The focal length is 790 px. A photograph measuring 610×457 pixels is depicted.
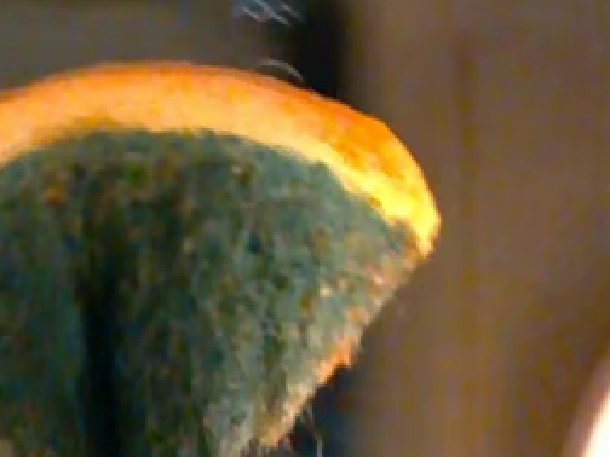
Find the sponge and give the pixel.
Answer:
(141, 262)

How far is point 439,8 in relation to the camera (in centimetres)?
21.9

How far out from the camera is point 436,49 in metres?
0.220

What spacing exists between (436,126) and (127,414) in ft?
0.549

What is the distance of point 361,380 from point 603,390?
69 mm

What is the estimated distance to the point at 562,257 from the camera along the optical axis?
0.234 meters

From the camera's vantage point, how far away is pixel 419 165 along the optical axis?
0.221 meters

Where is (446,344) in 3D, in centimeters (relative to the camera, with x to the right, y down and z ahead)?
(3.7, 3.1, 22.7)

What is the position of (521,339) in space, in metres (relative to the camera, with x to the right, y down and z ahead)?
(0.057, 0.030, 0.233)

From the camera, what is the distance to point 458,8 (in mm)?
220

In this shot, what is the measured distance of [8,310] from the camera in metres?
0.071

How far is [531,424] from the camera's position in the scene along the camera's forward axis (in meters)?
0.236

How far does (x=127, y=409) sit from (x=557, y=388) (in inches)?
7.47

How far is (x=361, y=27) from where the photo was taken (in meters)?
0.213
